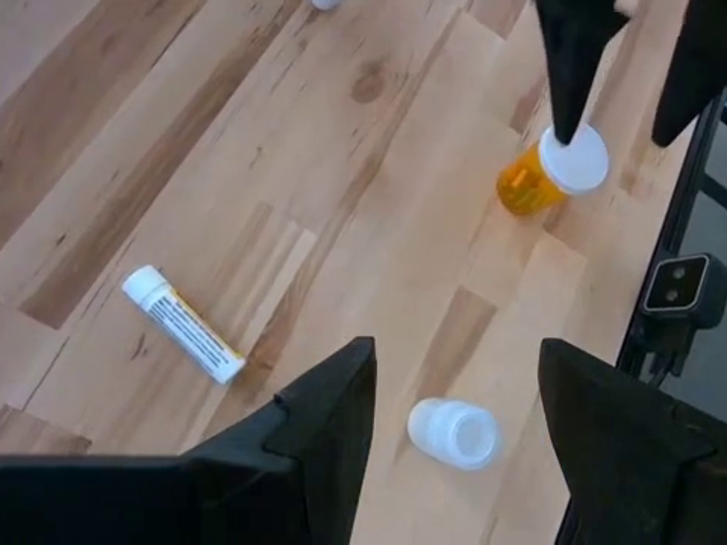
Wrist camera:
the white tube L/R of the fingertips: left
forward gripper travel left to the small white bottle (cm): 10.7
